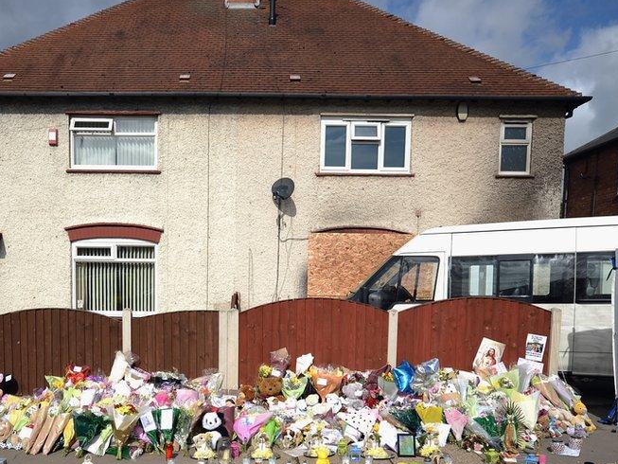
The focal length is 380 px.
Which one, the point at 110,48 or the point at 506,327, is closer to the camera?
the point at 506,327

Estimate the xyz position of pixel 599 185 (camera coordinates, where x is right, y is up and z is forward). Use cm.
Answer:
(1001, 162, 1511)

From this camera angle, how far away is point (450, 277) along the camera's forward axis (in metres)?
6.14

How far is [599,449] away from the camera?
4403 millimetres

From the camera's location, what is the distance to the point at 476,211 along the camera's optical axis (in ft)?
27.5

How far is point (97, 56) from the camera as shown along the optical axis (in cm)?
802

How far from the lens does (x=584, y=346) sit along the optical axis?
5.81 m

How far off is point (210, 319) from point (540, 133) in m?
7.74

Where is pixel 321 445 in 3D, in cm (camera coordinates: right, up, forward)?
(10, -218, 385)

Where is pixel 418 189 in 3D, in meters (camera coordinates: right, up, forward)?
(2.16, 0.85, 8.18)

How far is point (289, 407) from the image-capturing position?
441 centimetres

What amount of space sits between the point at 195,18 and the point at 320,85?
4.56m

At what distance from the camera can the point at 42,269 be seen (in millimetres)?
6849

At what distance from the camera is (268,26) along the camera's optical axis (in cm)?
985

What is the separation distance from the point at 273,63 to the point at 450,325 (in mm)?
6527

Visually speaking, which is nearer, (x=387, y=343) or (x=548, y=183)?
(x=387, y=343)

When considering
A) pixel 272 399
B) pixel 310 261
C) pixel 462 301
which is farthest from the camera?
pixel 310 261

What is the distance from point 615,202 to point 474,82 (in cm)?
871

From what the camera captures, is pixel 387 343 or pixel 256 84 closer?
pixel 387 343

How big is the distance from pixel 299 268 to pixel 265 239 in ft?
3.02

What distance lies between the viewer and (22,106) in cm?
691

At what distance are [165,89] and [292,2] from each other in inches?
228

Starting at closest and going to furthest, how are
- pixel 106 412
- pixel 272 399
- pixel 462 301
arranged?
pixel 106 412, pixel 272 399, pixel 462 301
